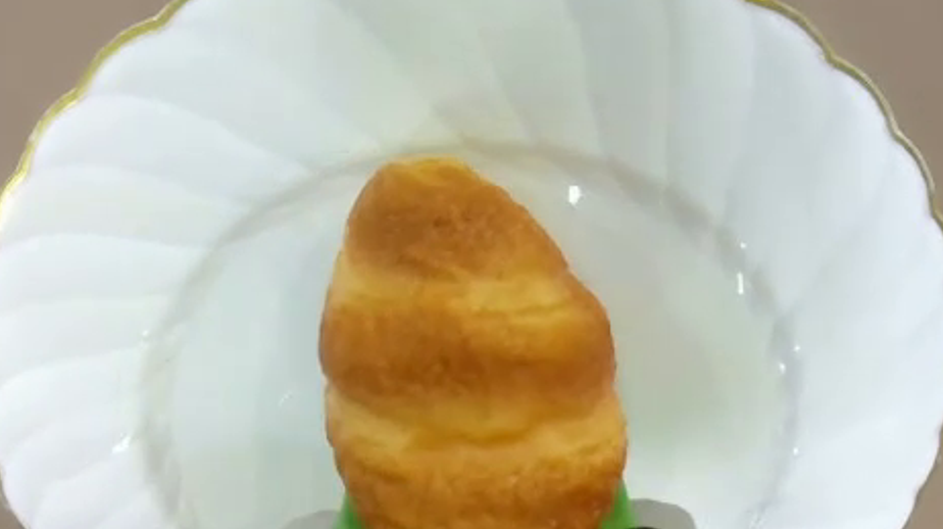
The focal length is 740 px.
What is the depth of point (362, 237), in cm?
10.6
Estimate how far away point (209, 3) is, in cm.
10.6
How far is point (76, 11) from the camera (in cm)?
11.8
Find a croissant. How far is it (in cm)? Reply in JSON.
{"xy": [470, 374], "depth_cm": 9.9}
